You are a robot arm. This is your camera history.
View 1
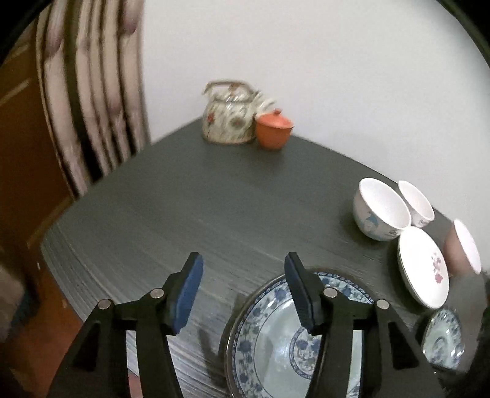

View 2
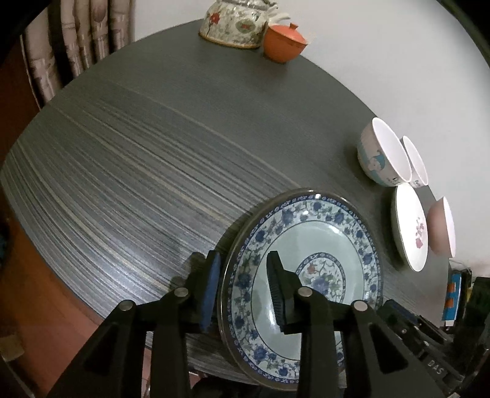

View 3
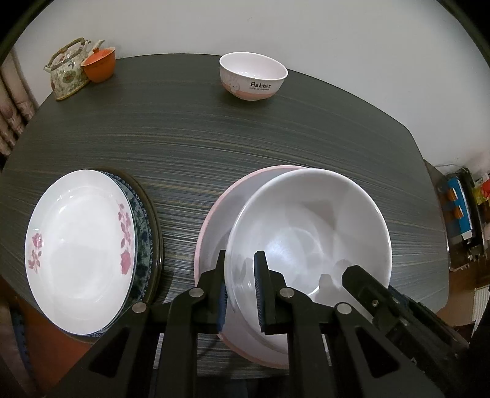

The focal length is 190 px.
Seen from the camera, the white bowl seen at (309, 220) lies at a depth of 5.6 inches.
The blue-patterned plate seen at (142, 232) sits 6.2 inches from the camera.
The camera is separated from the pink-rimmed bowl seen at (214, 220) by 4.7 inches.
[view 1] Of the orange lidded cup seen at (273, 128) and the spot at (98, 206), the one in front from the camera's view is the spot at (98, 206).
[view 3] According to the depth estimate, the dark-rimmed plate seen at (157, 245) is 6.2 inches from the camera.
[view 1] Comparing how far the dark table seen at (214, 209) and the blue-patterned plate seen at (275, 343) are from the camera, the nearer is the blue-patterned plate.
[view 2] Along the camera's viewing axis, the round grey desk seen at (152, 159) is 6.2 inches out.
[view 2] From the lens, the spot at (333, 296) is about 6.4 inches away.
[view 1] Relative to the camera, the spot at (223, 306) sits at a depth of 7.1 inches.
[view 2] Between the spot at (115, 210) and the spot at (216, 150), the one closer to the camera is the spot at (115, 210).
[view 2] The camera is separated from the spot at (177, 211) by 6.0 inches.
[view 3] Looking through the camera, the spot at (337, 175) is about 4.5 inches away.
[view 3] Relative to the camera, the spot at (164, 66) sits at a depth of 12.0 inches.
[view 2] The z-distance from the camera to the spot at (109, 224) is 5.1 inches.
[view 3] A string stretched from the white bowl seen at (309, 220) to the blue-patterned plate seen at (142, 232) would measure 5.8 inches.
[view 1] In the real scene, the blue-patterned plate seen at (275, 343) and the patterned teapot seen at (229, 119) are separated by 15.2 inches, point to point.
